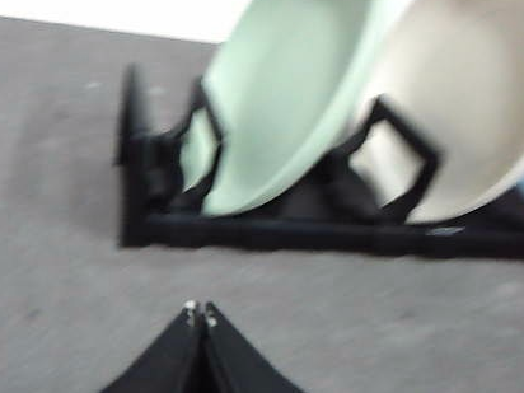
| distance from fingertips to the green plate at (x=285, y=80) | 30.0 cm. |
